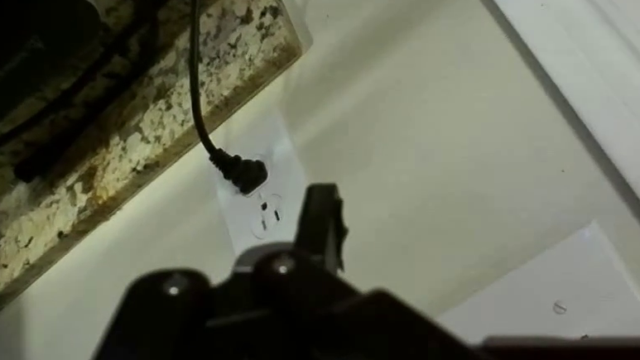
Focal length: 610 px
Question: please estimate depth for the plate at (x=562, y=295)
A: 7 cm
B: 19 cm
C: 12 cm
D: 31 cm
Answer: D

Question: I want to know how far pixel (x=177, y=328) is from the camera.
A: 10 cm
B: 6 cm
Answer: A

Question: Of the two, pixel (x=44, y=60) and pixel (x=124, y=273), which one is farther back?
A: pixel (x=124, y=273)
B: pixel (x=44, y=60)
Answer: A

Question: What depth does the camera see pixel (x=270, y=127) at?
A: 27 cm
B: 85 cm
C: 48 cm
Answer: C

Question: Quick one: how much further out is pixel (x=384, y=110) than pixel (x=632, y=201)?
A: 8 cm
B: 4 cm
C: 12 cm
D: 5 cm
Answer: C

